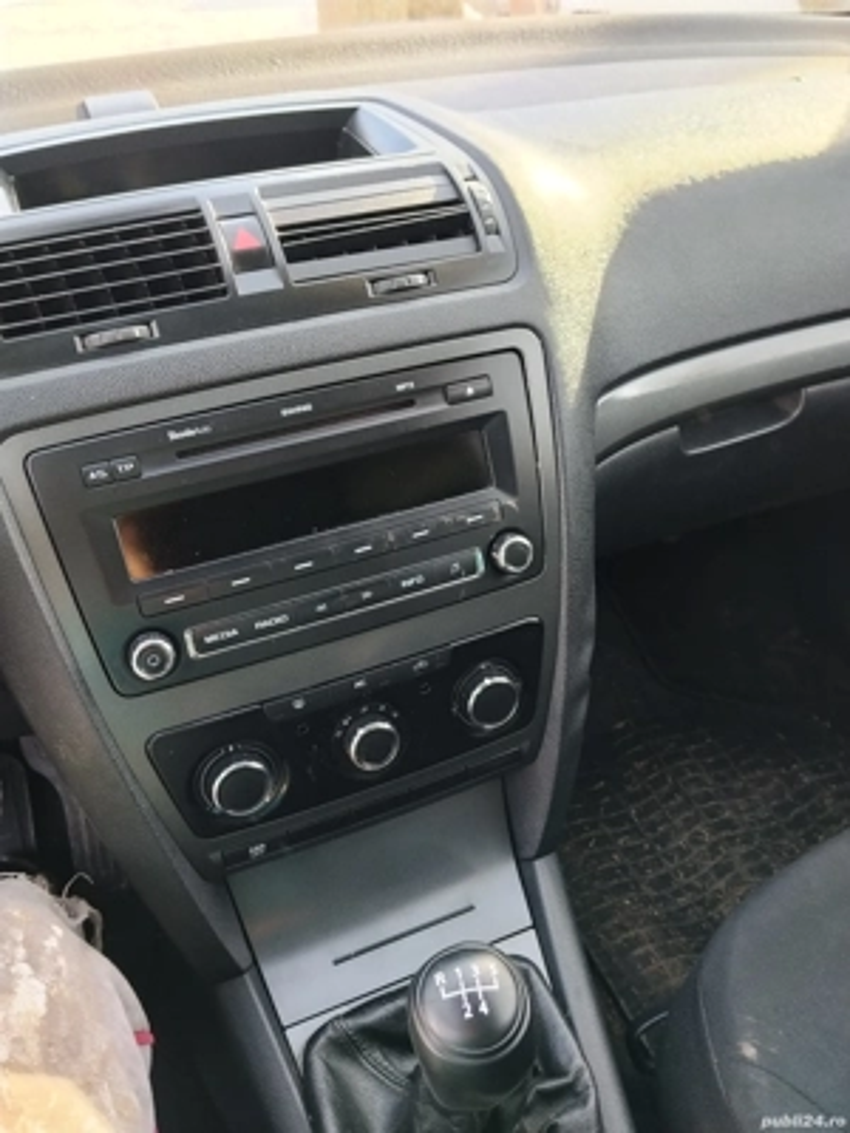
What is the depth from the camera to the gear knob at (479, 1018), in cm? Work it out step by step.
Edges: (470, 944), (470, 1111)
Physical size across the view ≈ 7.8 cm
Size in the image = 1111 − 944 = 167 px
Focal length ≈ 950 px
Distance = focal length × physical size ÷ size in the image = 950 × 7.8 ÷ 167 = 44.4 cm
